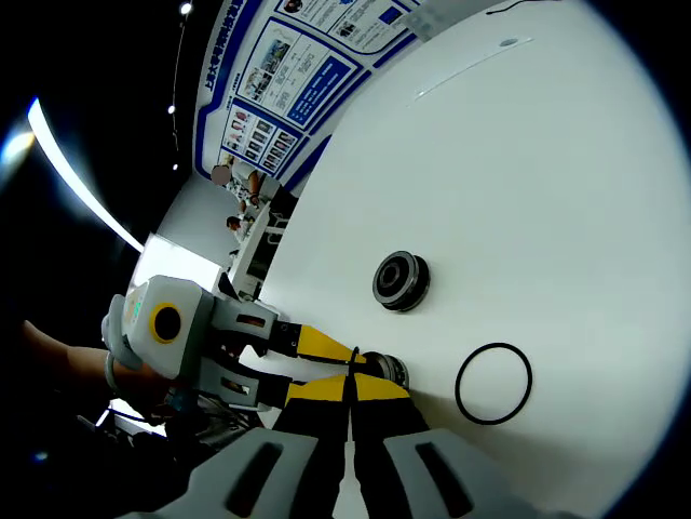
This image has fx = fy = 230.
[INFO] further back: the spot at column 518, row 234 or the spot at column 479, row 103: spot at column 479, row 103
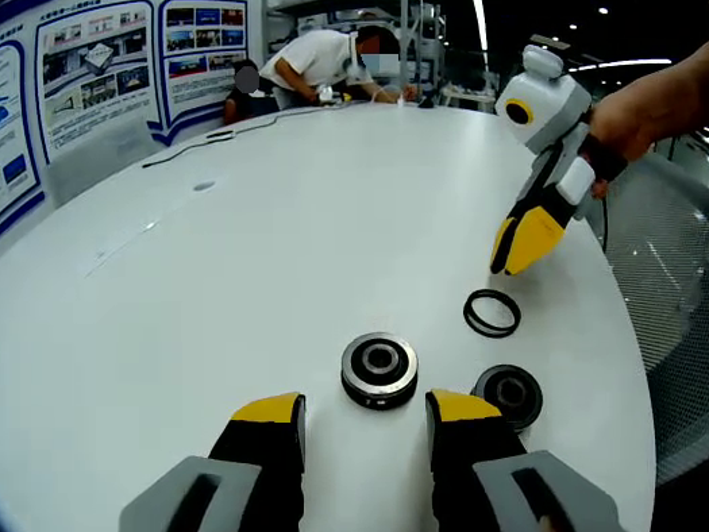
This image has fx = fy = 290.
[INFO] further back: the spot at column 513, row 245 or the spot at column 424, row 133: spot at column 424, row 133
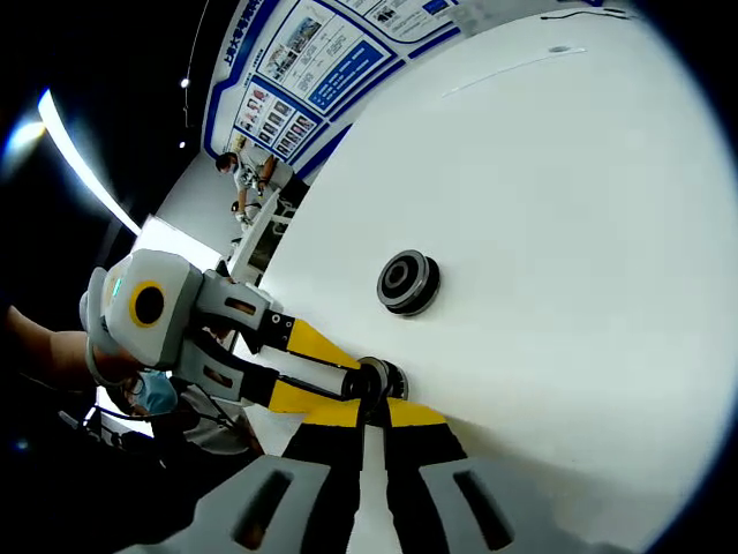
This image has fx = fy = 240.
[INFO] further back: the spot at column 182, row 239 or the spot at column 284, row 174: spot at column 182, row 239
